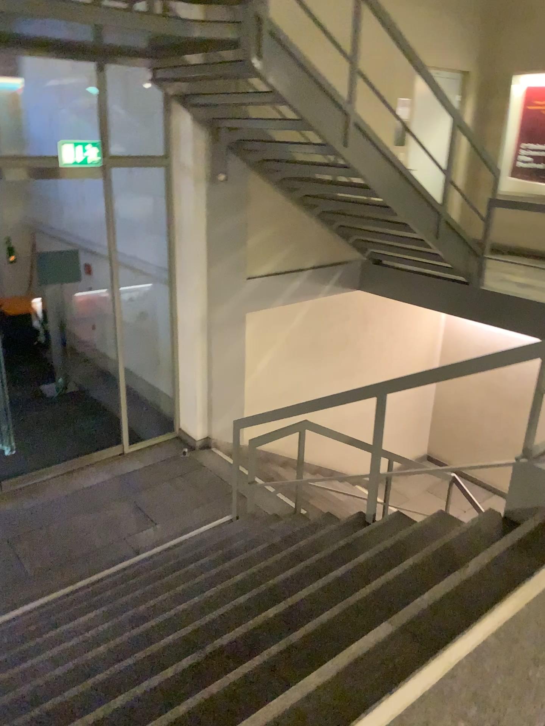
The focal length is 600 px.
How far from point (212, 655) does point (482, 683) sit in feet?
3.65

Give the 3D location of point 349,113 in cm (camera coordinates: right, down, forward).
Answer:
(57, -179, 445)

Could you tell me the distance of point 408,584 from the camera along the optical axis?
250 centimetres

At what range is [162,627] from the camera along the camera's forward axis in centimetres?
286

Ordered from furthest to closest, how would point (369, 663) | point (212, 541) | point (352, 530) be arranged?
point (212, 541), point (352, 530), point (369, 663)

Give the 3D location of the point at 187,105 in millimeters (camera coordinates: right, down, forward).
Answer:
(-671, -1997, 4809)

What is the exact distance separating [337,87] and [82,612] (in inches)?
151

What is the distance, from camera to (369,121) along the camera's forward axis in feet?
15.4

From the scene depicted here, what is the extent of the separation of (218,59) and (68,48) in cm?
91

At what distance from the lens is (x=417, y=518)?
3443mm

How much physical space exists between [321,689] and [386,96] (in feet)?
14.1

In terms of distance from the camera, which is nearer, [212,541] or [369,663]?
[369,663]

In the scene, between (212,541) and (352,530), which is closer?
(352,530)

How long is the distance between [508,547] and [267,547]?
1.67m

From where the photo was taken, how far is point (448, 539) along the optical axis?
9.53 ft

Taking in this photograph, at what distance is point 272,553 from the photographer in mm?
3650

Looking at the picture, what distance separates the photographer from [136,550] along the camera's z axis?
4832mm

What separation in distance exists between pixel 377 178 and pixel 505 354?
252cm

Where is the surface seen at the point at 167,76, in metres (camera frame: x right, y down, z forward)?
(-0.75, -2.01, 4.34)

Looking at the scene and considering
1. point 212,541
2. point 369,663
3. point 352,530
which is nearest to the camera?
point 369,663

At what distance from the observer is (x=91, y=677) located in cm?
251

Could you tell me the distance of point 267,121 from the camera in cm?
438
